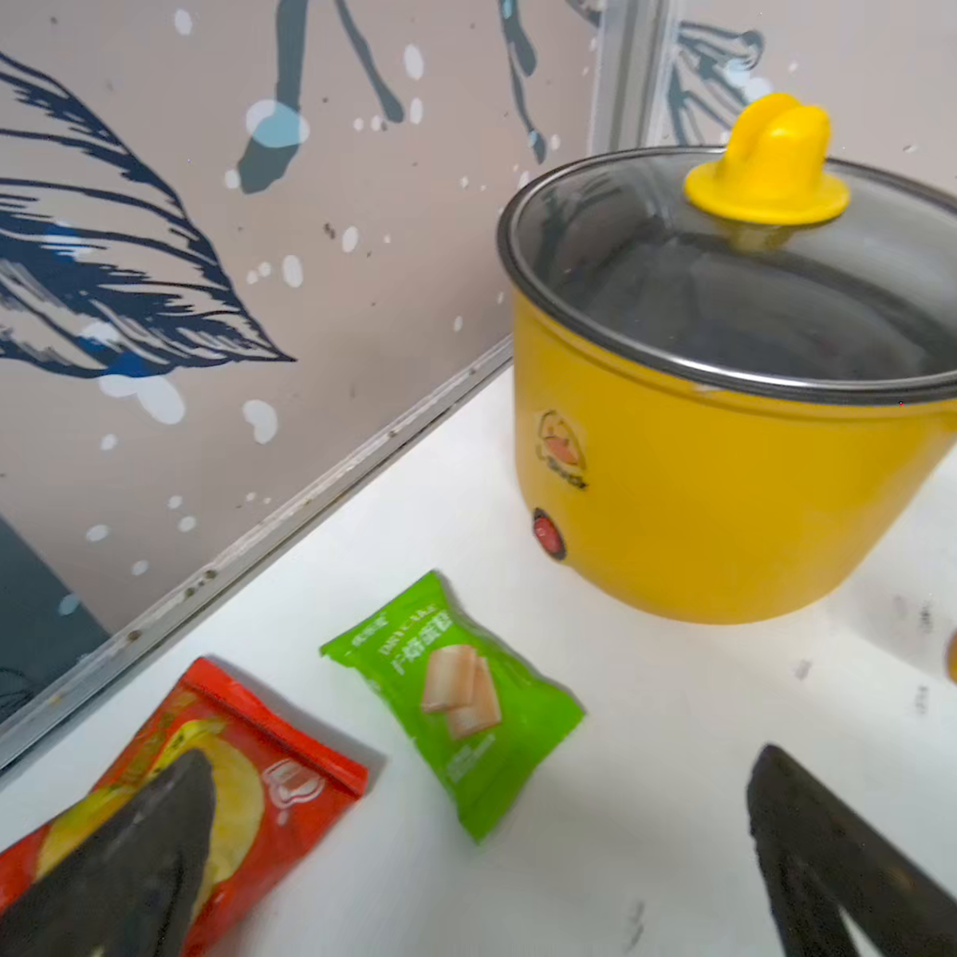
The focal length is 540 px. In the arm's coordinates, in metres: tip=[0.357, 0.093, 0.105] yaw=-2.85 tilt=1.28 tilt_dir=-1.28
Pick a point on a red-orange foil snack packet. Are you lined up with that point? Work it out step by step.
Red-orange foil snack packet: pixel (295, 745)
Where the gripper would land, going straight down: (476, 895)
Error right in the image ≈ -0.063 m
Error up in the image ≈ 0.039 m
Image right, in the arm's axes = (cos(yaw), sin(yaw)) = (cos(-2.85), sin(-2.85)) = (-0.958, -0.287)
Image up, in the arm's axes = (-sin(yaw), cos(yaw)) = (0.287, -0.958)
Move = error right × image right + error up × image up = -0.063 × (-0.958, -0.287) + 0.039 × (0.287, -0.958) = (0.072, -0.019) m
Goal = tip + move = (0.357, 0.093) + (0.072, -0.019) = (0.429, 0.074) m
Distance to move = √(0.072² + (-0.019)²) = 0.074 m
Lined up (within 0.02 m)? 0.074 ≥ 0.02, so no
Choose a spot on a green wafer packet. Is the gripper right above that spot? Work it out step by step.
Green wafer packet: pixel (454, 705)
Where the gripper would land, going straight down: (476, 895)
Error right in the image ≈ -0.008 m
Error up in the image ≈ 0.047 m
Image right, in the arm's axes = (cos(yaw), sin(yaw)) = (cos(-2.85), sin(-2.85)) = (-0.958, -0.287)
Image up, in the arm's axes = (-sin(yaw), cos(yaw)) = (0.287, -0.958)
Move = error right × image right + error up × image up = -0.008 × (-0.958, -0.287) + 0.047 × (0.287, -0.958) = (0.021, -0.043) m
Goal = tip + move = (0.357, 0.093) + (0.021, -0.043) = (0.378, 0.050) m
Distance to move = √(0.021² + (-0.043)²) = 0.048 m
Lined up (within 0.02 m)? 0.048 ≥ 0.02, so no
